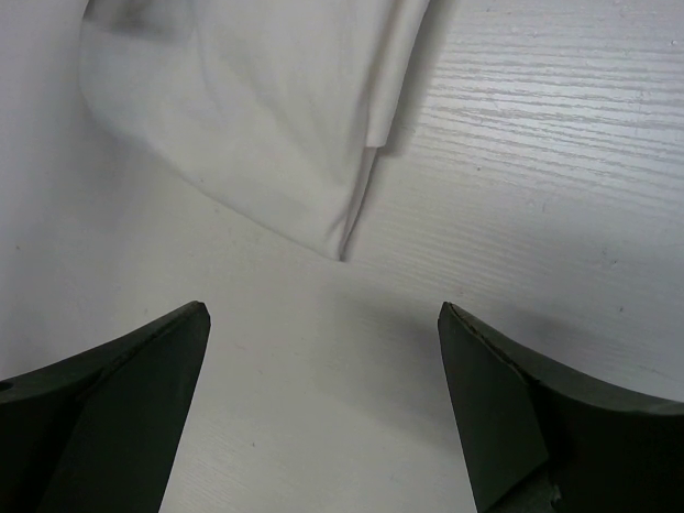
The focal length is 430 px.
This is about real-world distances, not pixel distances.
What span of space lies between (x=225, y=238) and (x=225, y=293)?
41 millimetres

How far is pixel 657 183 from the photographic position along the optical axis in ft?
0.630

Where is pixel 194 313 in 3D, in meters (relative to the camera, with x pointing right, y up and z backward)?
(-0.046, -0.018, -0.134)

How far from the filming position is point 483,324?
119mm

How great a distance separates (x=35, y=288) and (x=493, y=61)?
1.556 ft

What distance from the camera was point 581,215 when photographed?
0.681 feet

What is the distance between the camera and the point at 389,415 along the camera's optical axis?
10.63 inches

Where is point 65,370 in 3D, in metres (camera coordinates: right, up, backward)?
(-0.055, -0.023, -0.085)

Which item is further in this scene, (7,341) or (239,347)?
(7,341)

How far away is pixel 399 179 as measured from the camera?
248 millimetres

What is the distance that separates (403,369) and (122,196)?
27.0 cm

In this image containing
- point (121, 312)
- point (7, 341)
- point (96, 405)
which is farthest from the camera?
point (7, 341)

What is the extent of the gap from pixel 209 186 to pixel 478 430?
0.259 m

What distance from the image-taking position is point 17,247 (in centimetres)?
44.9

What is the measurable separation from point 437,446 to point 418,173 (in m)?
0.163

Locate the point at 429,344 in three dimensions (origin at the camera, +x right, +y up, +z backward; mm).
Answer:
(51, -51, -252)

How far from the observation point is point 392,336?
263 mm

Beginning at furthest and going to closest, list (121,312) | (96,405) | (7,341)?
(7,341) → (121,312) → (96,405)

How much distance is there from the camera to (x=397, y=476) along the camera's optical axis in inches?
10.73

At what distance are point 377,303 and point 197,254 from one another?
151 mm

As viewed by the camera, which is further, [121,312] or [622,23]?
[121,312]

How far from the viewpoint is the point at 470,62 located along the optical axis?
222 millimetres

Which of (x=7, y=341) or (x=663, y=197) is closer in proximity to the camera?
(x=663, y=197)
